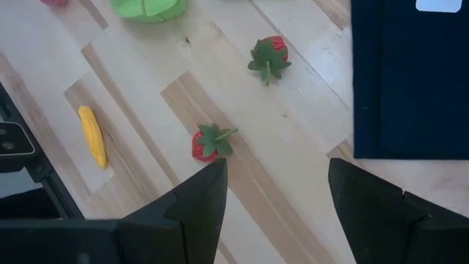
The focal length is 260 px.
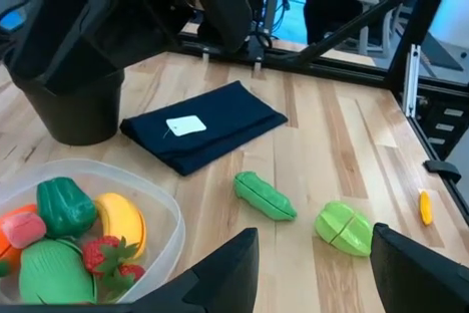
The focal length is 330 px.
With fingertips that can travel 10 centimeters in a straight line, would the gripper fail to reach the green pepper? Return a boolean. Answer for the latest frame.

true

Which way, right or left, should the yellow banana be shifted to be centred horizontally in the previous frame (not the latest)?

right

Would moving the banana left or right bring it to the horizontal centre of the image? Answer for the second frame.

right

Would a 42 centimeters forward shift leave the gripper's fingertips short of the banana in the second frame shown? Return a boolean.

false

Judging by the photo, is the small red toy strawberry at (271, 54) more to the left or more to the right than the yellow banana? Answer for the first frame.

right

